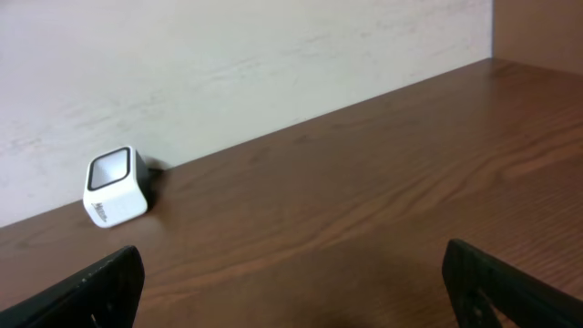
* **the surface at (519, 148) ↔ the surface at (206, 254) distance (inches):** 15.9
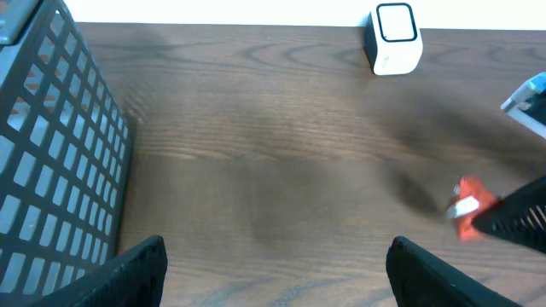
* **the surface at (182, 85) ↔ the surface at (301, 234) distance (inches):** 14.2
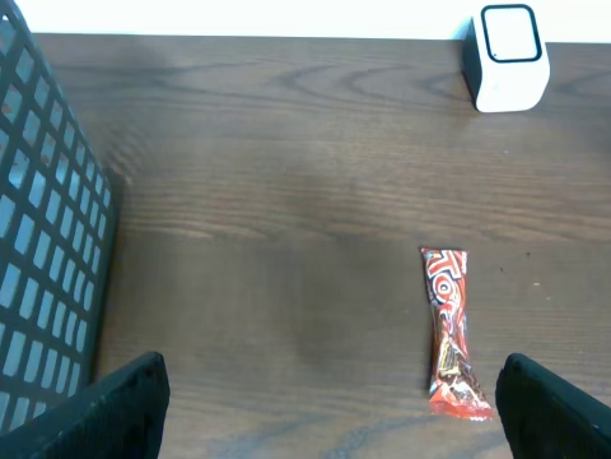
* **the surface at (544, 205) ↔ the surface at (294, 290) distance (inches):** 12.1
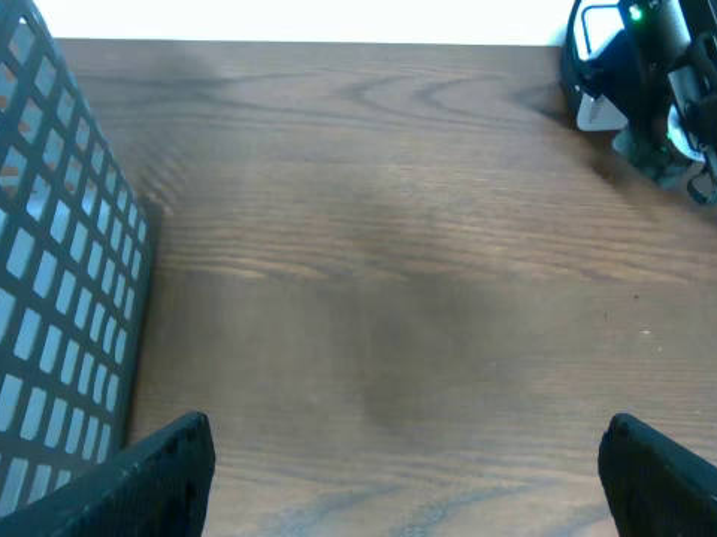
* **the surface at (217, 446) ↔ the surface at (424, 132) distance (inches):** 15.1
